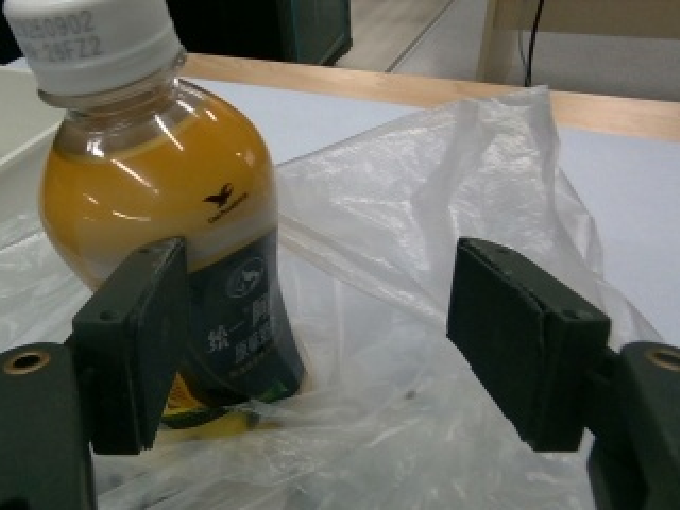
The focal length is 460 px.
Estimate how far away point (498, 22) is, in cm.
133.2
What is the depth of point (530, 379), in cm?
7.5
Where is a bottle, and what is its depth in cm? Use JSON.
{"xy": [158, 166], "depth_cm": 9.7}
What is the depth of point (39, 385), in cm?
5.9
